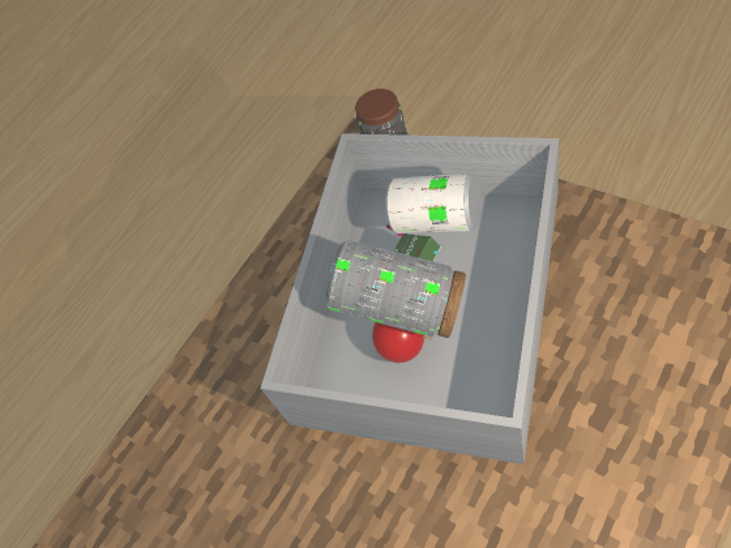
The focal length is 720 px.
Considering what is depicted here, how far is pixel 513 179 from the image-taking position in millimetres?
1028

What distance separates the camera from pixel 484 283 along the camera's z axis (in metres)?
0.99

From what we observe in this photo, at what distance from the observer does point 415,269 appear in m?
0.83

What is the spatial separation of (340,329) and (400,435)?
19.2 centimetres

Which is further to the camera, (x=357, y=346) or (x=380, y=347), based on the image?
(x=357, y=346)

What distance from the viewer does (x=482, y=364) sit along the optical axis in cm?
93.3

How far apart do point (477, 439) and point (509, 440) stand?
0.128 feet

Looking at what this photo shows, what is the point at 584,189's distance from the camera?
1.05m

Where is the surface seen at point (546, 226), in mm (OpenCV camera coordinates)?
(219, -58, 885)

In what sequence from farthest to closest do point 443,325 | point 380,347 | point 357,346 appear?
point 357,346 > point 380,347 > point 443,325

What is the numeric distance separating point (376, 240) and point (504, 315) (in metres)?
0.23

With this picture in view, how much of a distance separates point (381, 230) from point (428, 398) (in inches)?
11.01

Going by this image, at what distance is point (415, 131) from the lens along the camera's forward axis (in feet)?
7.59

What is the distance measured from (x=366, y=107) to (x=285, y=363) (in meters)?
0.38

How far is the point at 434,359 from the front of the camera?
37.42 inches

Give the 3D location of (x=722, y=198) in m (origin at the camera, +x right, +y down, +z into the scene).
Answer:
(0.943, -0.198, 1.955)

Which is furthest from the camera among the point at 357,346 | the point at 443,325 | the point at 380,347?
the point at 357,346

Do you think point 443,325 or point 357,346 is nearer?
point 443,325

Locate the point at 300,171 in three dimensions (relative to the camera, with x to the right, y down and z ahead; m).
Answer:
(-0.209, -0.331, 2.326)

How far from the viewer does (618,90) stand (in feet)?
7.31

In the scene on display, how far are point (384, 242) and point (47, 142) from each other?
2075mm

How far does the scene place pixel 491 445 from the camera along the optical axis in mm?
827
